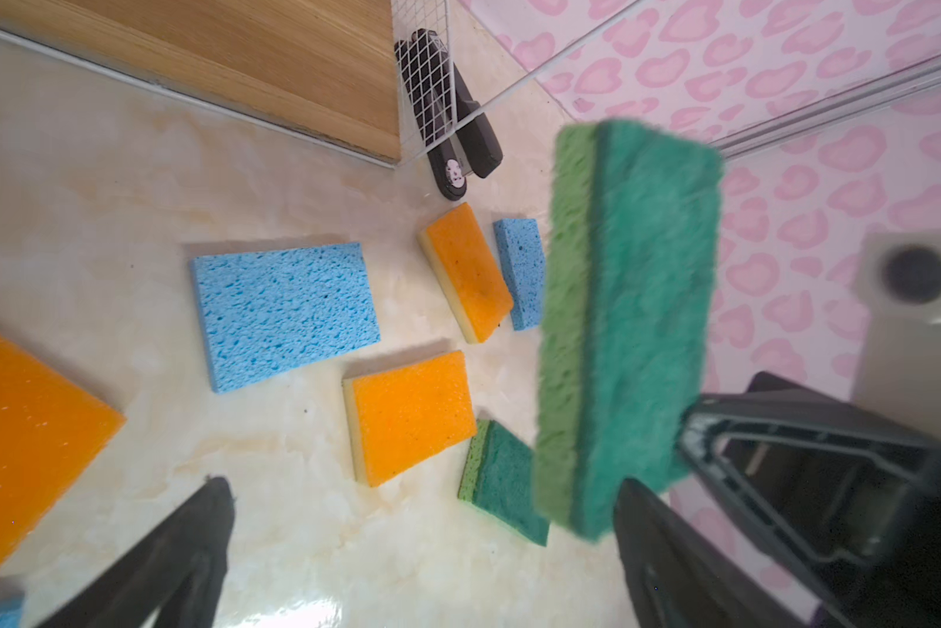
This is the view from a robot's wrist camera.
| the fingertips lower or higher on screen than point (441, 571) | higher |
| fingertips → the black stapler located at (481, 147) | 32.7 cm |
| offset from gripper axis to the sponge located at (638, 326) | 6.8 cm right, 2.1 cm up |
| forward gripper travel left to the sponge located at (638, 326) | 3.9 cm |
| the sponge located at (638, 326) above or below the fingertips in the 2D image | above |
